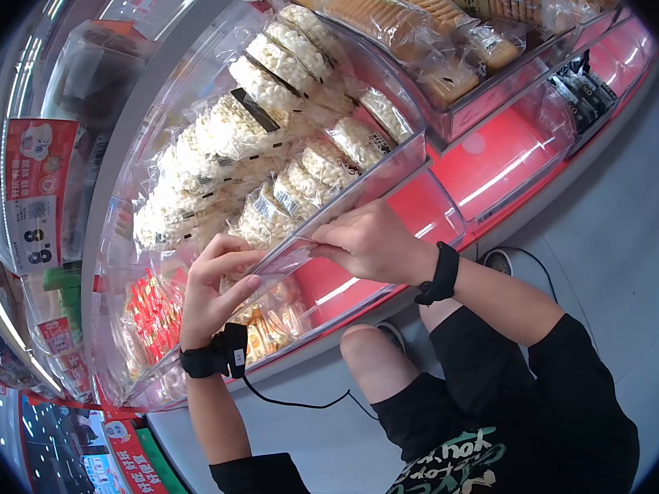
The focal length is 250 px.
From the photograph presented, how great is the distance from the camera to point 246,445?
252 mm

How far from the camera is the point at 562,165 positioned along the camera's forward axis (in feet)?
0.929

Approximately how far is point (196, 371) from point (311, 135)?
29.4cm

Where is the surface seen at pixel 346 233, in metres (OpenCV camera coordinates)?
(0.015, -0.011, 0.217)

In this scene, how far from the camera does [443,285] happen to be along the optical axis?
0.745 ft

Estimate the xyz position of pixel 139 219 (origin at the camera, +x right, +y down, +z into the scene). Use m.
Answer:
(-0.248, -0.038, 0.261)

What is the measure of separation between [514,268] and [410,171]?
1.854ft

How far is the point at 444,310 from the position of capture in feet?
1.137

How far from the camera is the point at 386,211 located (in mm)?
242

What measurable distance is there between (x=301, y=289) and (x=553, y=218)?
742 mm

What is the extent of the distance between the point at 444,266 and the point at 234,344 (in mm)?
250

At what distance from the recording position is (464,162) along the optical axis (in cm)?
42.3

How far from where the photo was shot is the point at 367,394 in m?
0.411

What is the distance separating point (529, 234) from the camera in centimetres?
56.3

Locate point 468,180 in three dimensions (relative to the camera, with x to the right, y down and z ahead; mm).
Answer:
(305, -148, 481)

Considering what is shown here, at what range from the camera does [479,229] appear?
1.212 ft
